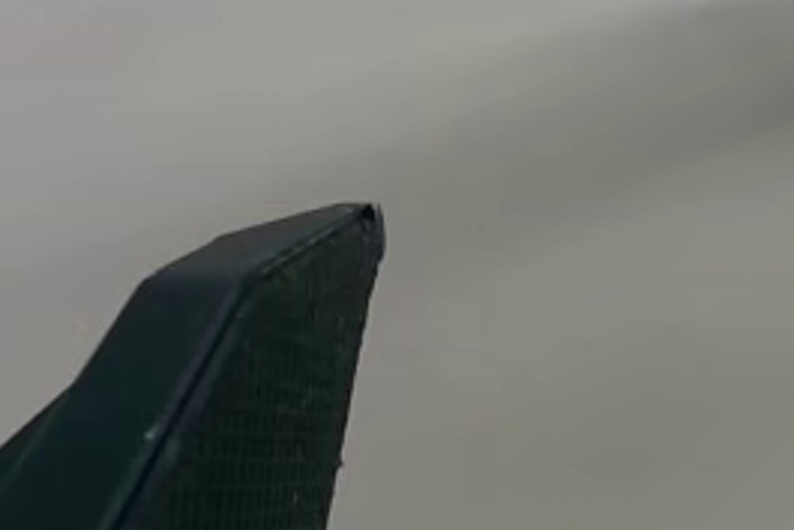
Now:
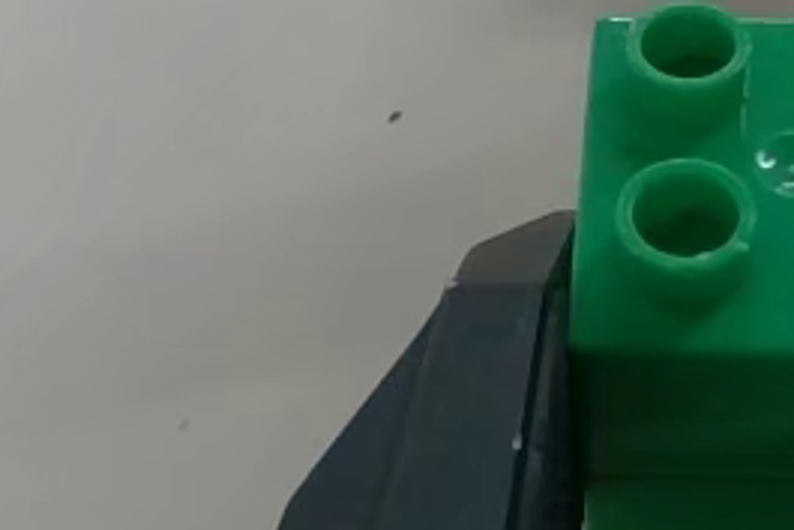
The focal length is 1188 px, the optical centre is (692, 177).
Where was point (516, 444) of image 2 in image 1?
on the gripper
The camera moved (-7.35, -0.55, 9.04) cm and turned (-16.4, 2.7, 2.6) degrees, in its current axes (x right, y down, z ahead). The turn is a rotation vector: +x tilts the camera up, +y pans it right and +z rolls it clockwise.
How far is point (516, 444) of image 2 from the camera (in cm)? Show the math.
Match in image 1: it moves with the camera, so can't triangulate
Estimated depth ≈ 6.3 cm
